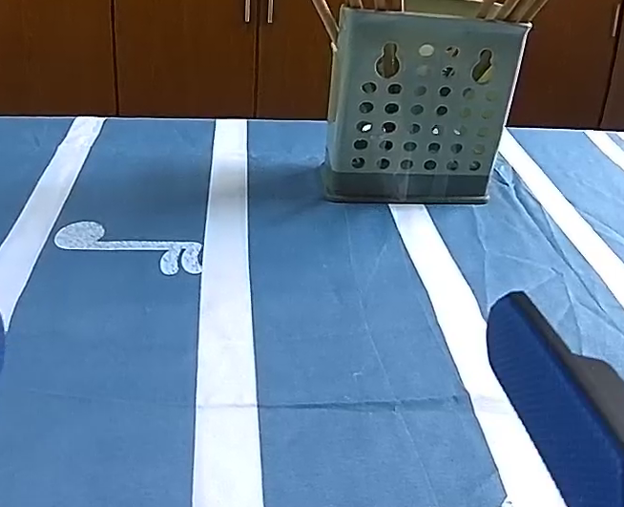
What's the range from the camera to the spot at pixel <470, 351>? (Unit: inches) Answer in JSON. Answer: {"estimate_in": 12.1}
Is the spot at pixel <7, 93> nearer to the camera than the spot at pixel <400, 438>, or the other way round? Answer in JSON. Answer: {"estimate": "spot at pixel <400, 438>"}
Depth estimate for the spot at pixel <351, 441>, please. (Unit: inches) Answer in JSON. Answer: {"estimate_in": 10.1}
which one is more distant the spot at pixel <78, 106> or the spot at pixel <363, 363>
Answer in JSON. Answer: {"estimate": "spot at pixel <78, 106>"}
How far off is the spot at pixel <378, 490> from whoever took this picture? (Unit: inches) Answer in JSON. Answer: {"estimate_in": 9.3}
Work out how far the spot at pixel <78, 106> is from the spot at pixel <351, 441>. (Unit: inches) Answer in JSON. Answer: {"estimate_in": 56.6}
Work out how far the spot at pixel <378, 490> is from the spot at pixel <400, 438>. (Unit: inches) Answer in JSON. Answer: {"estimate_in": 1.2}
